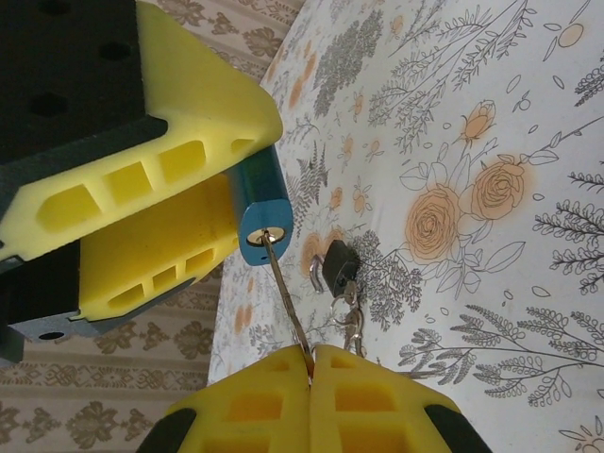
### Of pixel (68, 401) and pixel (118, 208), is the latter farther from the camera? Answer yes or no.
No.

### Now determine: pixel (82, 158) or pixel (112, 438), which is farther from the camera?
Pixel (112, 438), by depth.

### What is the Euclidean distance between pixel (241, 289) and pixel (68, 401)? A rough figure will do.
Around 346 millimetres, point to point.

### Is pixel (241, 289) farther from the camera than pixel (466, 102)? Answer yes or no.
Yes.

